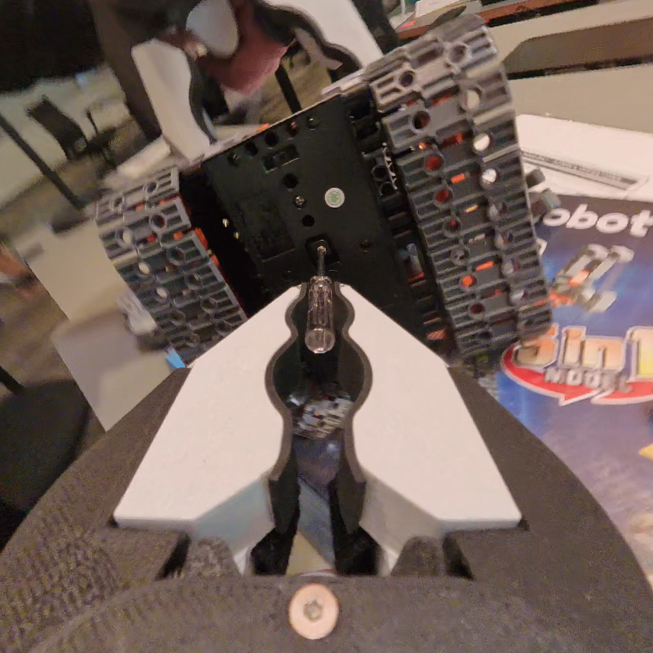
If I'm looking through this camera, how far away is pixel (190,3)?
About 206 mm
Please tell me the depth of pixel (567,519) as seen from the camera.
About 64 mm
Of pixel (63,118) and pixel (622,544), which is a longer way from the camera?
Pixel (63,118)
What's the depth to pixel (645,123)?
About 348 mm
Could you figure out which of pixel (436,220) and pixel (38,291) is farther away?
Pixel (38,291)
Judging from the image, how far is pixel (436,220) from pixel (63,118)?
About 5757 mm
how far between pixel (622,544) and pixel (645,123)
About 413 mm
